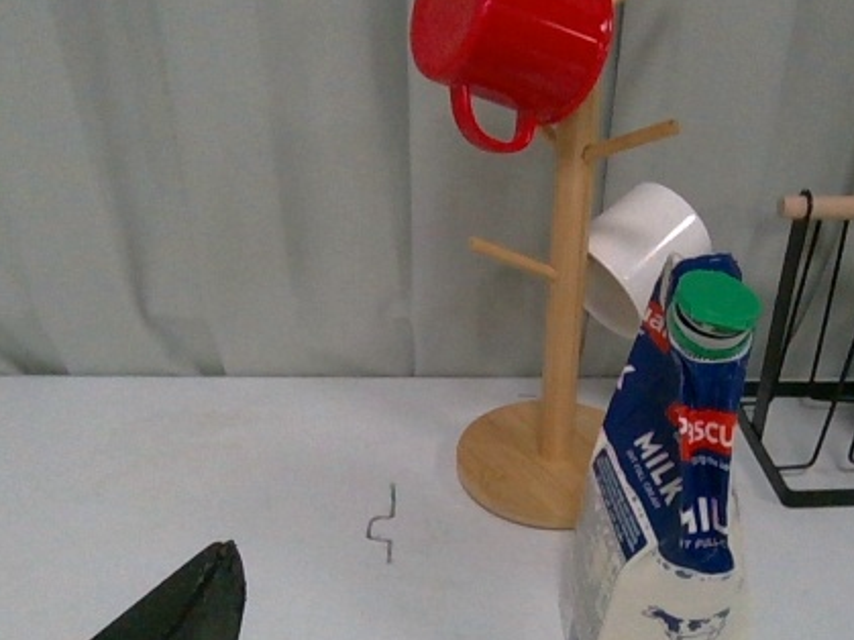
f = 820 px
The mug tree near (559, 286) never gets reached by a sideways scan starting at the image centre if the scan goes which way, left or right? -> Left
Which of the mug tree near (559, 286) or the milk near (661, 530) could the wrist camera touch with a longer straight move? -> The mug tree
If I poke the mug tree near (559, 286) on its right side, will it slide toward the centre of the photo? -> Yes
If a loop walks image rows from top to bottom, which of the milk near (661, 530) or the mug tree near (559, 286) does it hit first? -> The mug tree
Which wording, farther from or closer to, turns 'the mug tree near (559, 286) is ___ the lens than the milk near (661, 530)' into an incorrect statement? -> Closer to
